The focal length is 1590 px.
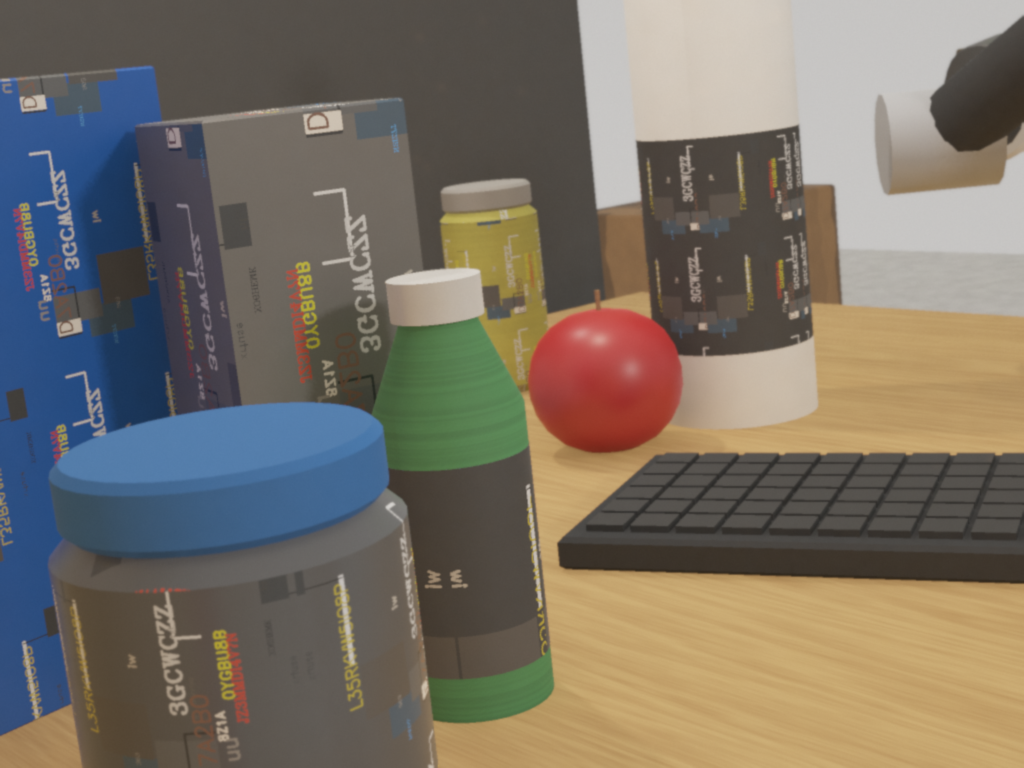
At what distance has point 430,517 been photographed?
1.616ft

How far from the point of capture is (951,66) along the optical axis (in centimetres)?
99.2

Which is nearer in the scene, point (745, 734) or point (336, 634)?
point (336, 634)

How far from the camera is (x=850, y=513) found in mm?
623

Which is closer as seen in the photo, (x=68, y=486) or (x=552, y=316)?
(x=68, y=486)

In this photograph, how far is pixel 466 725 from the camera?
50.4 cm

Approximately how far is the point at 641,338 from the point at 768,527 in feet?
0.621

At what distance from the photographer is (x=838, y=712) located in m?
0.484

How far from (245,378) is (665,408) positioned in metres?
0.328

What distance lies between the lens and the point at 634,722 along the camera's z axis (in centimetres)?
49.3

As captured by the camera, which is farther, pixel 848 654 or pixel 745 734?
pixel 848 654

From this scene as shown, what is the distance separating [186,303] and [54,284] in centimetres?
4.5

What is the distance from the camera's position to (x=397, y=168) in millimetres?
535

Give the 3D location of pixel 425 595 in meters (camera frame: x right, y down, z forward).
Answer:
(-0.027, 0.067, 0.500)

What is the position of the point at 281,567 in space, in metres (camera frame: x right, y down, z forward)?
(-0.044, 0.035, 0.301)

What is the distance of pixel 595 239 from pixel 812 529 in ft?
2.615

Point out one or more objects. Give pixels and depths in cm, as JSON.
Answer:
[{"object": "bottle", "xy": [465, 500], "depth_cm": 49.0}]

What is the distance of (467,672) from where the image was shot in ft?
1.646
